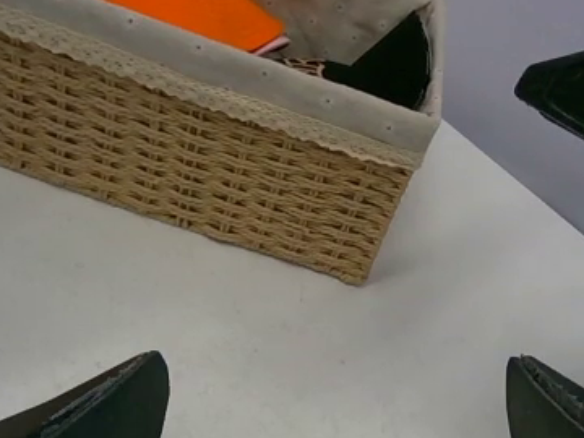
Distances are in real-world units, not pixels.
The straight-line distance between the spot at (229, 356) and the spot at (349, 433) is 10.9 centimeters.
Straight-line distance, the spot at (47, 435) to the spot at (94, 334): 39.8 centimeters.
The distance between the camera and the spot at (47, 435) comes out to 9.5 centimeters.
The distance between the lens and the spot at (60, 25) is 47.3 centimeters.
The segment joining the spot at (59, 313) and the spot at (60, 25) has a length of 20.2 centimeters.
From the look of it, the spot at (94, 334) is 47.4 centimeters from the camera.
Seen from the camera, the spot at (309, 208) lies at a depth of 53.5 centimeters.
